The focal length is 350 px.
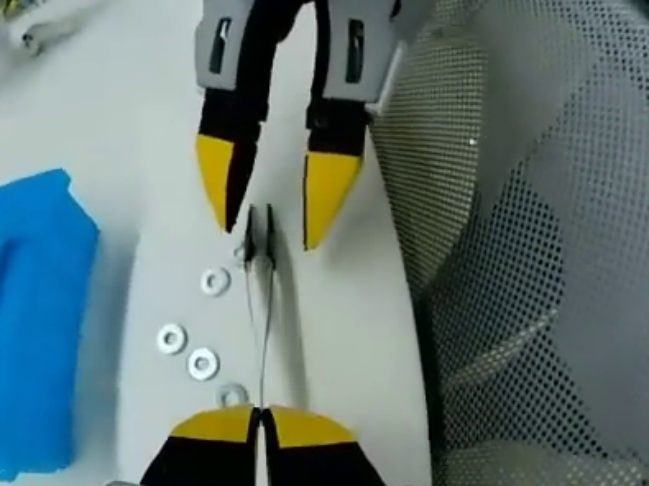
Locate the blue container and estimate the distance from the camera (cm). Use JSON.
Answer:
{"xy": [0, 319], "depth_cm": 15.3}

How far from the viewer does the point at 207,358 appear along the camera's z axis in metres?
0.152

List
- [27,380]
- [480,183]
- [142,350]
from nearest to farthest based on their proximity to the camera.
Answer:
[27,380] < [142,350] < [480,183]

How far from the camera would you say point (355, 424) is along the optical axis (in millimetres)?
137

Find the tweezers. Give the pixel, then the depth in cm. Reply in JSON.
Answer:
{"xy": [257, 302], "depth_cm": 16.7}

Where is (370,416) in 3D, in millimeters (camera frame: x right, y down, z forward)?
(23, 76, 139)

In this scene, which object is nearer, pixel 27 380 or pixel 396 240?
pixel 27 380

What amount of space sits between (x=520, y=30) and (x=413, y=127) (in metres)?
0.105

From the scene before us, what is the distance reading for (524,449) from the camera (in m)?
0.117

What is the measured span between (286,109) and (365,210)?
0.104m

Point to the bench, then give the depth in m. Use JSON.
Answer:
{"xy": [107, 97], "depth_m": 0.271}

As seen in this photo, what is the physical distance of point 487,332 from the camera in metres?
0.167

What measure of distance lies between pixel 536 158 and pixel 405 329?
0.115m

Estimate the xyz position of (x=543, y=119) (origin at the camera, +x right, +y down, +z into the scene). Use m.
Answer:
(0.120, -0.064, 0.151)

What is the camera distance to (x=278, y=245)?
7.18 inches

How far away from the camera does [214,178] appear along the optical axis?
0.491 feet

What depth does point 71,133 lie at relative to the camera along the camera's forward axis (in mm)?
247

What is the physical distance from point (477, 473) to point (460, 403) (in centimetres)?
4.2

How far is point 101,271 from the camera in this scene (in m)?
0.176

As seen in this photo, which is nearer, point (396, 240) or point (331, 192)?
point (331, 192)
